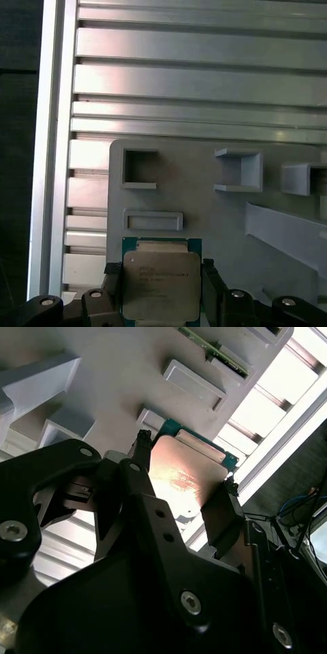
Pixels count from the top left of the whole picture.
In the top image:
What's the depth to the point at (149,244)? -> About 16.1cm.
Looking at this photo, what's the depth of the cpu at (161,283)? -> About 14.8cm.
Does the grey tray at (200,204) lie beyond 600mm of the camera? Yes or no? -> No.
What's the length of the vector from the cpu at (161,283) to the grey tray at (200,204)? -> About 13.9cm.
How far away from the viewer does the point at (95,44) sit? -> About 28.4cm.
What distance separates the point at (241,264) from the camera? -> About 28.0cm.
